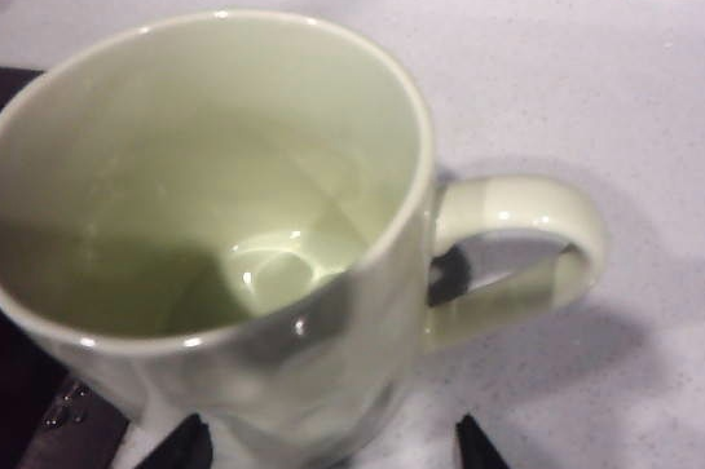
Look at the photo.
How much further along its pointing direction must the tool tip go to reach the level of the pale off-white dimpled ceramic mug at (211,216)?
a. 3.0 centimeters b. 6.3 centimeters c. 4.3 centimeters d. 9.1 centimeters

d

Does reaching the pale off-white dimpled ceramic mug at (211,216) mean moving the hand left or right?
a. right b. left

b

